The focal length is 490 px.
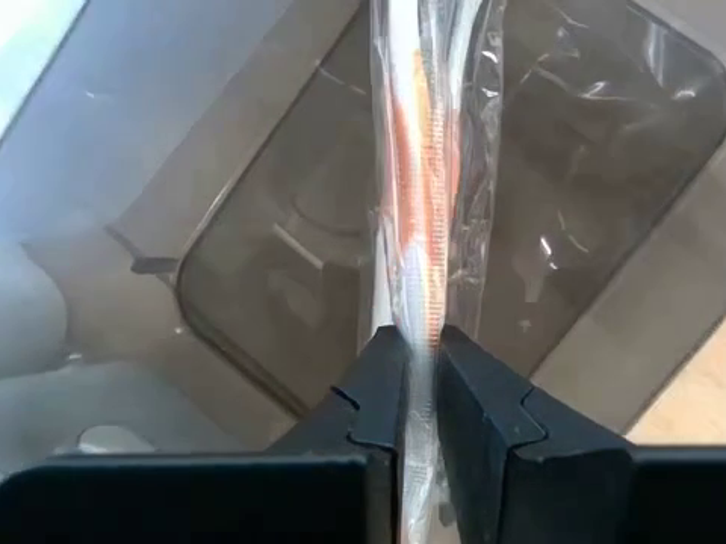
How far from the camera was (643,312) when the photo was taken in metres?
0.15

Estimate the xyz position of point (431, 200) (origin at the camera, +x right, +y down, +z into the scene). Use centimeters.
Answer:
(1.6, -1.6, 11.3)

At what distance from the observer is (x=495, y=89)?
15.8cm

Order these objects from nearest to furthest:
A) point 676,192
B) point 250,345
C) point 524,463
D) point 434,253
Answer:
1. point 524,463
2. point 434,253
3. point 676,192
4. point 250,345

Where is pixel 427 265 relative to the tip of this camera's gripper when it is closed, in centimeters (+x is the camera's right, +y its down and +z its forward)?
(0.1, -2.0, 0.5)

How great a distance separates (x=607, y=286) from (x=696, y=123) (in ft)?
0.19

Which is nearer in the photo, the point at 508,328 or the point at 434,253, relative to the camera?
the point at 434,253

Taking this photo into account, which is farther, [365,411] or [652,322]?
[652,322]

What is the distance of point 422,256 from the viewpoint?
113 millimetres

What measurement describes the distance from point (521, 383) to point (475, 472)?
1.5 centimetres

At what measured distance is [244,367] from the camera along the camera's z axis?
17.7cm

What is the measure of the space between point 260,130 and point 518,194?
8.9cm

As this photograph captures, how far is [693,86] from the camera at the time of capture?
148 millimetres

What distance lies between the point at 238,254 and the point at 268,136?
4.2 centimetres

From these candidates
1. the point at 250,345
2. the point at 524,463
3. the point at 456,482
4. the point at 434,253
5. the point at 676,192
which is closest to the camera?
the point at 524,463

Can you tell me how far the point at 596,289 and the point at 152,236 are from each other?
145mm

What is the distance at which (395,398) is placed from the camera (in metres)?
0.07

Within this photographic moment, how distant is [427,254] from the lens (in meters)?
0.11

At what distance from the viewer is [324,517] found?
37 millimetres

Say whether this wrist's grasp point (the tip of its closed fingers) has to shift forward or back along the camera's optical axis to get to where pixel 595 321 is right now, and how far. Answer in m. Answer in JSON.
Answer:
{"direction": "forward", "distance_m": 0.048}

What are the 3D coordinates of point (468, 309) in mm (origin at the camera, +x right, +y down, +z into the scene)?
(34, 12, 160)

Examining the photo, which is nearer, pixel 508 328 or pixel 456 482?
pixel 456 482

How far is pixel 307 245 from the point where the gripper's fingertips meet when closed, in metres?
0.08

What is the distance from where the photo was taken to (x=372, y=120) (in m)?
0.17

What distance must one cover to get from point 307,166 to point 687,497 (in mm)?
151

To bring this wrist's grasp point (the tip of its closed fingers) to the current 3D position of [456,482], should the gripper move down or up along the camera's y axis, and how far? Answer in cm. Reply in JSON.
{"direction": "down", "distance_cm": 1.8}

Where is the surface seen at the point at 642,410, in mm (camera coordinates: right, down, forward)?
(90, 45, 155)
